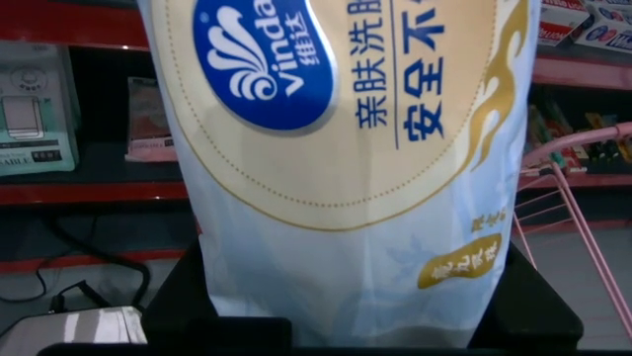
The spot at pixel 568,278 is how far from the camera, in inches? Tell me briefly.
The spot at pixel 568,278 appears at a camera distance of 52.9 inches.
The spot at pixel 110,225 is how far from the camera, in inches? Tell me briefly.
The spot at pixel 110,225 appears at a camera distance of 38.9 inches.
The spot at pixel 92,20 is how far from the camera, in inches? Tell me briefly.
The spot at pixel 92,20 appears at a camera distance of 12.6 inches.
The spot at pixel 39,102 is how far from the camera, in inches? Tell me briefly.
The spot at pixel 39,102 appears at a camera distance of 23.7 inches.
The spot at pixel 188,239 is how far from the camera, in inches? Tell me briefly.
The spot at pixel 188,239 appears at a camera distance of 40.3 inches.
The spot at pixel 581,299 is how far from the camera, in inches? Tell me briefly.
The spot at pixel 581,299 appears at a camera distance of 51.6 inches.
